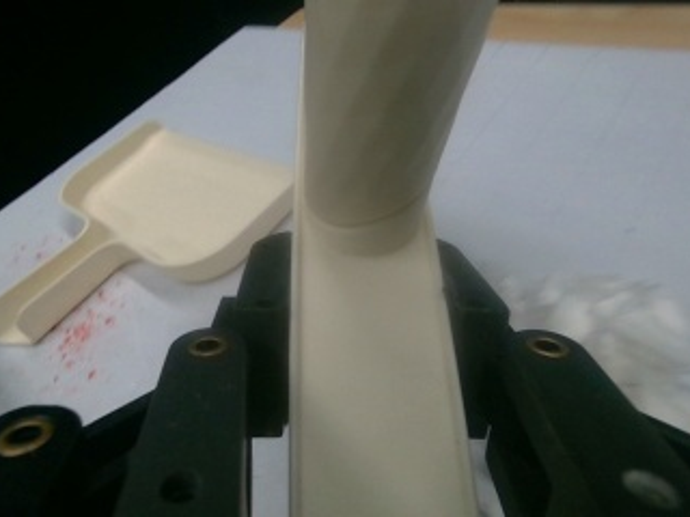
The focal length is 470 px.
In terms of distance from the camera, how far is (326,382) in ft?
0.242

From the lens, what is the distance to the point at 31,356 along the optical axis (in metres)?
0.239

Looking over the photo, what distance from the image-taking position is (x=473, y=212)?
24.0 centimetres

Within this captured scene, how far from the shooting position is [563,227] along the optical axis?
22.1cm

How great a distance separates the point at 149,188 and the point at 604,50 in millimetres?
312

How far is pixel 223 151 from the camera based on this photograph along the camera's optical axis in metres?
0.327

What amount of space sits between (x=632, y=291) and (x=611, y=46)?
0.223m

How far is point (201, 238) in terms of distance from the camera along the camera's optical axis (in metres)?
0.272

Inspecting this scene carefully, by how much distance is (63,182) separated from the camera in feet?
1.059

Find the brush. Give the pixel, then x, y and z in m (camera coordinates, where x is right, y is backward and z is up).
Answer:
(374, 324), at (0.005, -0.081, -0.011)

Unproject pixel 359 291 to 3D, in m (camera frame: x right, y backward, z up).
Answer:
(0.002, -0.085, -0.006)

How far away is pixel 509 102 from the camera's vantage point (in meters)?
0.293

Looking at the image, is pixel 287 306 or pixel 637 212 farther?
pixel 637 212

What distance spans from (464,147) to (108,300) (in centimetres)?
22.0

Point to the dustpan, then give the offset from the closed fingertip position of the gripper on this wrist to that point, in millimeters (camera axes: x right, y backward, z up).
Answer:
(147,216), offset (-130, -186, 34)

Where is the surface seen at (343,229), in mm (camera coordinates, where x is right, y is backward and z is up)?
(0, -91, 6)

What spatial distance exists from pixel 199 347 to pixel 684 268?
7.87 inches

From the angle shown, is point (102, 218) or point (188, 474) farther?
point (102, 218)

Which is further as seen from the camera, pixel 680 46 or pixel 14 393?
pixel 680 46
